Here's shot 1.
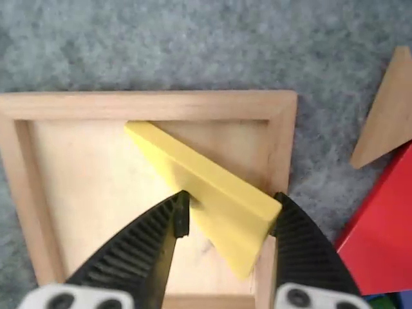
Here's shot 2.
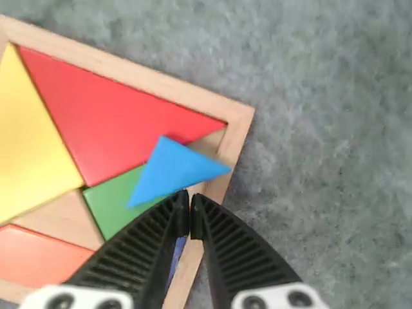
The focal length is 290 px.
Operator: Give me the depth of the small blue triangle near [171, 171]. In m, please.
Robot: 0.13 meters
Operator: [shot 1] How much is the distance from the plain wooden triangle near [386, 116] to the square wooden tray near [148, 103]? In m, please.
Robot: 0.09 meters
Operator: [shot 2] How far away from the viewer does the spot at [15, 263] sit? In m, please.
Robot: 0.14 meters
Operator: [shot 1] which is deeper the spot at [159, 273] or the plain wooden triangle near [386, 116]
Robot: the plain wooden triangle near [386, 116]
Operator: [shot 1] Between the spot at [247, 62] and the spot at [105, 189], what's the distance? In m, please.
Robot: 0.09 meters
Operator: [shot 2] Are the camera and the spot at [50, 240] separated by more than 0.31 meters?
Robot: no
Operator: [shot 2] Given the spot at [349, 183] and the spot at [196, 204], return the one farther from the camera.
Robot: the spot at [349, 183]
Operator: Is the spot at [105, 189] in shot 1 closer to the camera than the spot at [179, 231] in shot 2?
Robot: no
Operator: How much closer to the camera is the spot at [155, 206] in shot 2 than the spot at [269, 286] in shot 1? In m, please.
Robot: 0.03 meters
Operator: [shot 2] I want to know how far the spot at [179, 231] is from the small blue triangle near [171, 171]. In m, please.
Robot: 0.03 meters
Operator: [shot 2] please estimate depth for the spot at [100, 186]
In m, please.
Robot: 0.13 meters
